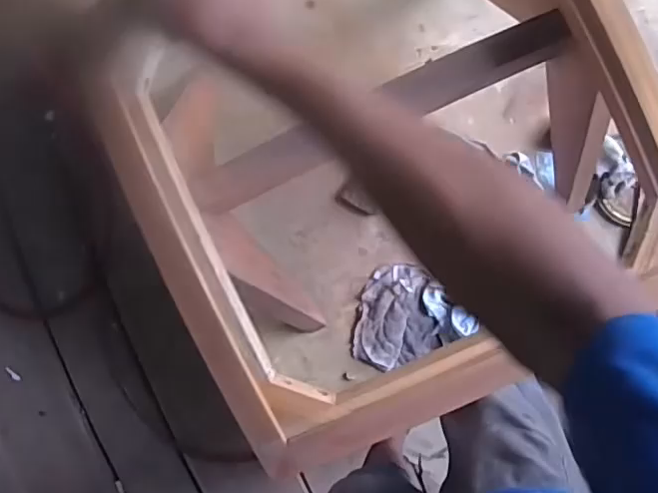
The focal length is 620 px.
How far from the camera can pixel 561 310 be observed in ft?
0.91

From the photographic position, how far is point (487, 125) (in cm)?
96.3

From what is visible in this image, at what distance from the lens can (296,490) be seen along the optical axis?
1.45 metres

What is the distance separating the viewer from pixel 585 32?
1.614ft

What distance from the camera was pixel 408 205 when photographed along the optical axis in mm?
320

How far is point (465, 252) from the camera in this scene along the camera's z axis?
30.5cm

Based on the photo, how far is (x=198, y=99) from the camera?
75.9 centimetres
